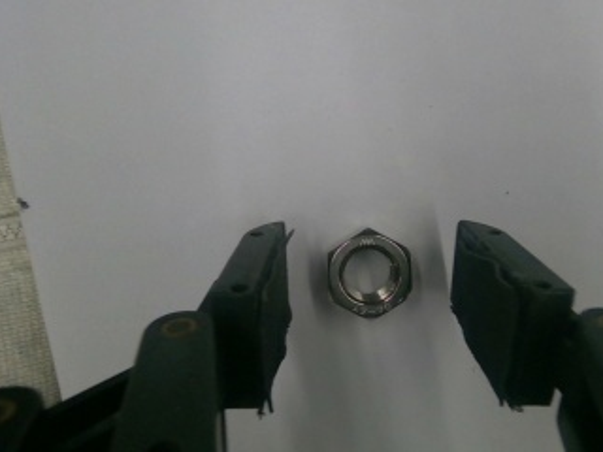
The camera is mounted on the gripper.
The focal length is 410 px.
What is the distance between the surface at (227, 55) and the steel hex nut at (370, 272), measured point to point in metres?
=> 0.072
At what distance from the camera does the surface at (488, 55) appear in metres?
=> 0.109
From this vantage point, how far off is the steel hex nut at (370, 272) in metres?
=> 0.113
Let me check the distance from the surface at (232, 366) to the surface at (560, 140). I need it in metres.
=> 0.104
